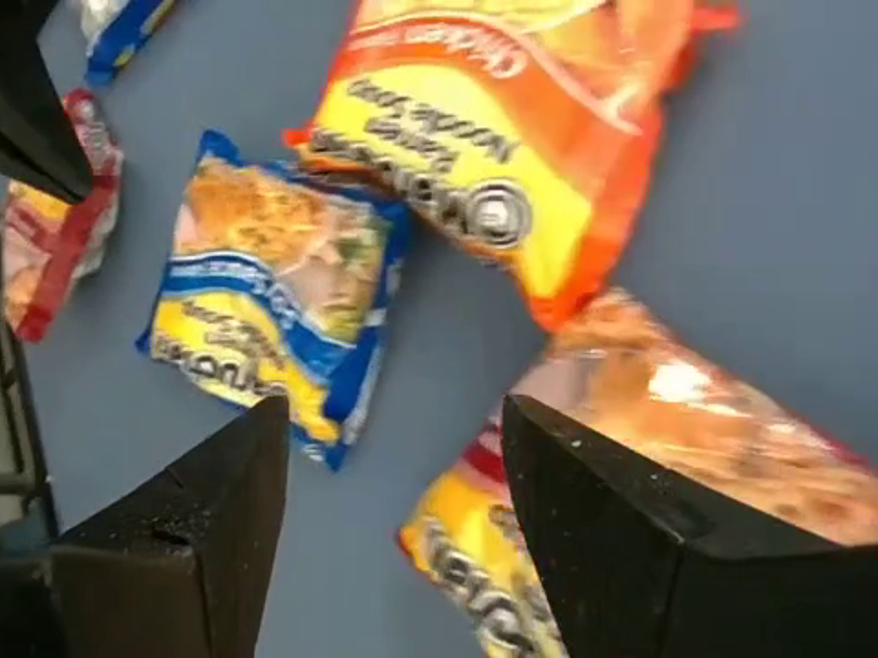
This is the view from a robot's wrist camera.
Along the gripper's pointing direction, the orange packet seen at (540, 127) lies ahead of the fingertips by 9 centimetres.
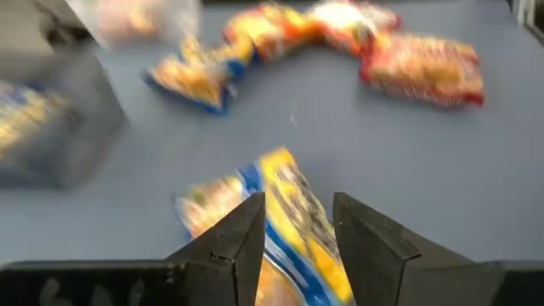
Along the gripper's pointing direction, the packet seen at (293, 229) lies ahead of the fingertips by 7 centimetres.
